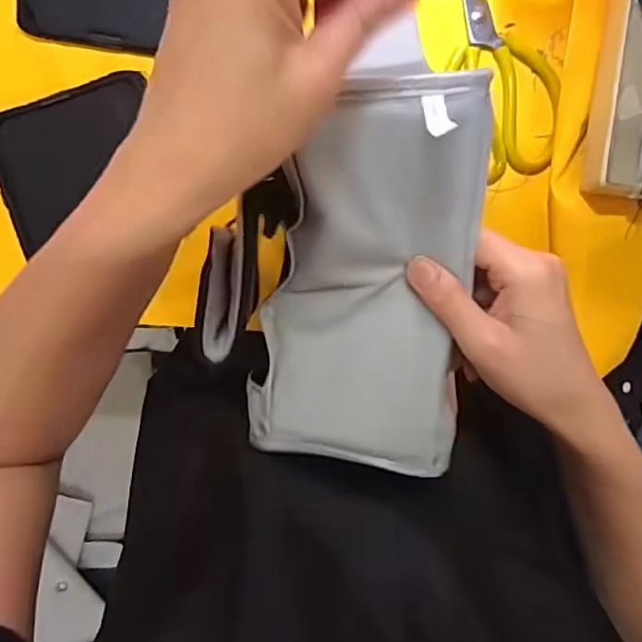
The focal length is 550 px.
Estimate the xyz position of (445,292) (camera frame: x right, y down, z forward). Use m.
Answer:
(0.068, -0.016, 0.294)

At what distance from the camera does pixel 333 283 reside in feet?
1.026

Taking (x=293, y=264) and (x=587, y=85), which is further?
(x=587, y=85)

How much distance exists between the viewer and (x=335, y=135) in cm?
24.7

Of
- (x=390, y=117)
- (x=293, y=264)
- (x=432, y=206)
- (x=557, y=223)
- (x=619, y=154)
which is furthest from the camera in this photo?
(x=557, y=223)

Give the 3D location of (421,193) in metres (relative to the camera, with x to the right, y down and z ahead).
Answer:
(0.051, -0.065, 0.269)

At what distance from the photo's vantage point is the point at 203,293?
29.4cm

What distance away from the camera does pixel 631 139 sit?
33.8 cm

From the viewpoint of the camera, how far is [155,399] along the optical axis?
1.574 feet

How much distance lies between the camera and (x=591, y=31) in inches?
14.18

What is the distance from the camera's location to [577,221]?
387 millimetres

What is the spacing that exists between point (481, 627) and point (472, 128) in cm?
22.1

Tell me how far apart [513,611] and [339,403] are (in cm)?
13.4

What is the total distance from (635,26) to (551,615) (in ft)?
1.126

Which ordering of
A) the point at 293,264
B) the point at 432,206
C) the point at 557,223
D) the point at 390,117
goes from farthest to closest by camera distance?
1. the point at 557,223
2. the point at 293,264
3. the point at 432,206
4. the point at 390,117

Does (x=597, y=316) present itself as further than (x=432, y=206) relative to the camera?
Yes

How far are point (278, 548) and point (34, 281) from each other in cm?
15.7

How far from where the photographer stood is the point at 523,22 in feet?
1.305

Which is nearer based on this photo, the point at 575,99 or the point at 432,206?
the point at 432,206

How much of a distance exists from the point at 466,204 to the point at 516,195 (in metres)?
0.166

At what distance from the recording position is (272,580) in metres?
0.239

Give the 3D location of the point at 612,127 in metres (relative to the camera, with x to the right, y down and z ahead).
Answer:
(0.191, -0.127, 0.339)

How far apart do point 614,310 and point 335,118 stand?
29.2 centimetres
